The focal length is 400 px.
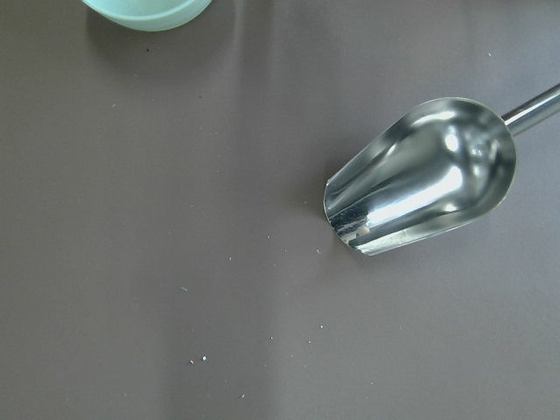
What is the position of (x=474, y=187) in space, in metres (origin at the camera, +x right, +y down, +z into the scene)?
(0.150, -0.016, 0.314)

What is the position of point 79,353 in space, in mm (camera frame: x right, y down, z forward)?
(-174, 124, 347)

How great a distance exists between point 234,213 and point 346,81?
15.1 centimetres

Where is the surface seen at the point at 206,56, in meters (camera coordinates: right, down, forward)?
(-0.066, -0.136, 0.361)

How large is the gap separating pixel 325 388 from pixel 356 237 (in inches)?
5.04

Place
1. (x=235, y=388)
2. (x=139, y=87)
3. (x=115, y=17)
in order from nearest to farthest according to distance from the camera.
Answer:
(x=115, y=17)
(x=235, y=388)
(x=139, y=87)

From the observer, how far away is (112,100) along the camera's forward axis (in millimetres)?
363

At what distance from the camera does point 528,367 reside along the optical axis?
0.330 meters

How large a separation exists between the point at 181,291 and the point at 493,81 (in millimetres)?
323

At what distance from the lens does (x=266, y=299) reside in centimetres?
34.4

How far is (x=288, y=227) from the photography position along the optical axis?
13.67 inches

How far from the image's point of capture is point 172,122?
35.9 cm

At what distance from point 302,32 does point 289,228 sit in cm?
17.4

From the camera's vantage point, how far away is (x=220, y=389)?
0.340 m

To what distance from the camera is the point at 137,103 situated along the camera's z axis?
36.1 centimetres

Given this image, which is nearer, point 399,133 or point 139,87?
point 399,133

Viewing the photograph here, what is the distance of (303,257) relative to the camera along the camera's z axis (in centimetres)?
34.5

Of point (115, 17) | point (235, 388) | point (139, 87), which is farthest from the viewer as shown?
point (139, 87)

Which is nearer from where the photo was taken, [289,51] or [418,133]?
[418,133]

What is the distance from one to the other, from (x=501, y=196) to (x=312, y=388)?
21.3 cm

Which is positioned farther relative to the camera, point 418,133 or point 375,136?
point 375,136

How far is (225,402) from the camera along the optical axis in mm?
339
